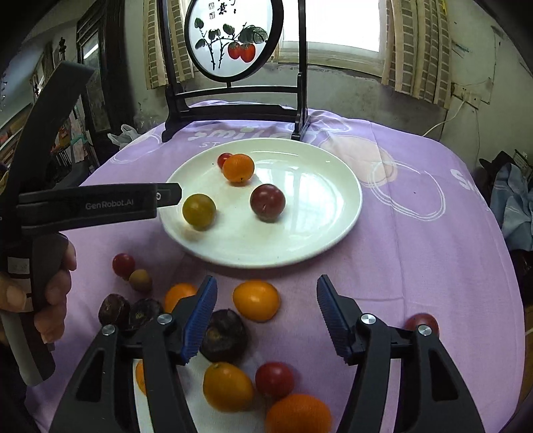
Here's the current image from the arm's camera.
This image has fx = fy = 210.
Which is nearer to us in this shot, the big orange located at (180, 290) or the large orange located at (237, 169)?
the big orange

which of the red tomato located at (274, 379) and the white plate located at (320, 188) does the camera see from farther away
the white plate

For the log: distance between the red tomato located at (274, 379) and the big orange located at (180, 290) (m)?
0.102m

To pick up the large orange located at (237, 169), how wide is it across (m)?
0.045m

